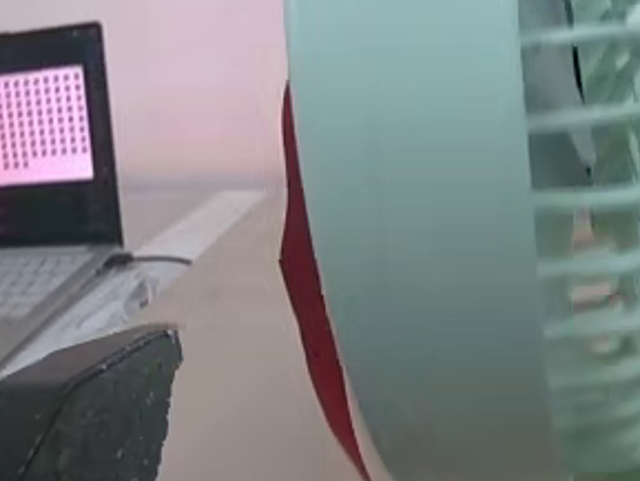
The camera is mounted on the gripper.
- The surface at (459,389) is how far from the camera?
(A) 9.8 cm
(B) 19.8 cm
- A
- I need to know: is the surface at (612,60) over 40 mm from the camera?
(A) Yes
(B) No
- A
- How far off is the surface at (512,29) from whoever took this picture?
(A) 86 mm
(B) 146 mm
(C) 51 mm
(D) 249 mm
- A
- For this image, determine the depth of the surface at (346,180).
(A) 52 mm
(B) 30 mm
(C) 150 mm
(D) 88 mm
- D
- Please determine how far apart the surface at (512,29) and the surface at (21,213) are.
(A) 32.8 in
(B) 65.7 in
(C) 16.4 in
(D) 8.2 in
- A
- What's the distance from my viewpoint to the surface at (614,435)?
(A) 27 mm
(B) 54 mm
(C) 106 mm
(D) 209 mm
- C
